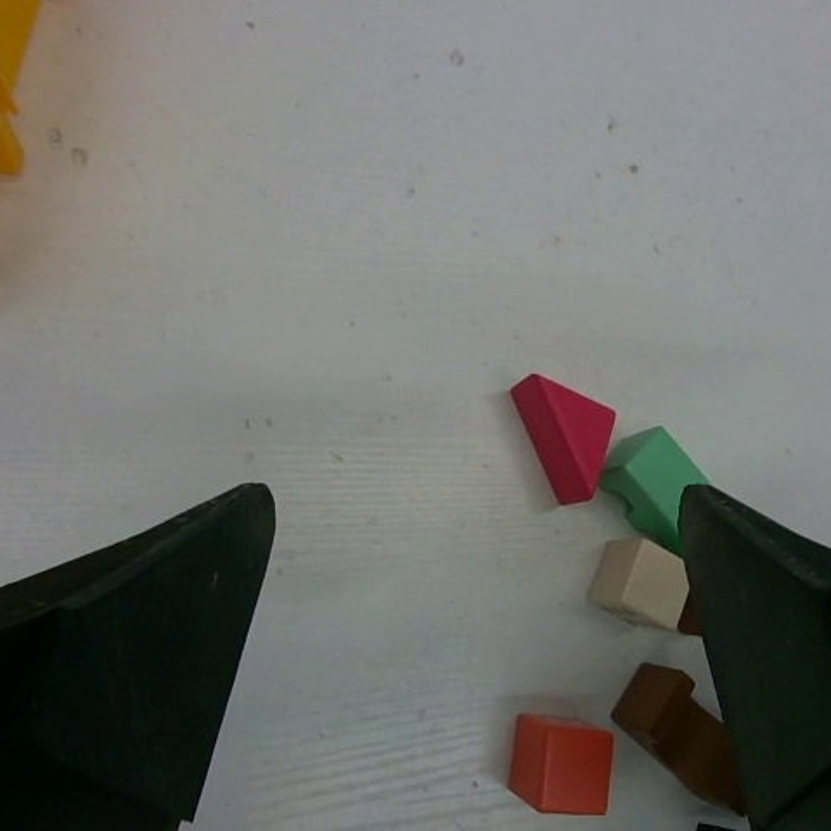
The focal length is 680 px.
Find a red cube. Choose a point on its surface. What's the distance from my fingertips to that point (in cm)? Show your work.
Where the fingertips would meet: at (468, 532), depth ≈ 14.8 cm
Red cube: at (561, 757), depth ≈ 25.5 cm
Ahead = object depth - fingertip depth = 25.5 - 14.8 = 10.7 cm
Right of the fingertips ≈ 2.9 cm
Down from the fingertips ≈ 10.3 cm
Distance = √(ahead² + right² + down²) = √(10.7² + 2.9² + 10.3²) = 15.1 cm
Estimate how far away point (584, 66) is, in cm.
37.2
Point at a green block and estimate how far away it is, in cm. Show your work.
Pixel: (646, 471)
Opposite edges: (627, 518), (691, 462)
Span in the image = √((691 - 627)² + (518 - 462)²) = 85 px
Physical span ≈ 3.9 cm
Depth = focal length × physical span / span in the image = 680 × 3.9 / 85 = 31.2 cm
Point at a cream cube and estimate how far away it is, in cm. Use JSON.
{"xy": [639, 584], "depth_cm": 28.2}
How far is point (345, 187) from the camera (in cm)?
30.3
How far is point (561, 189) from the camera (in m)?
0.348
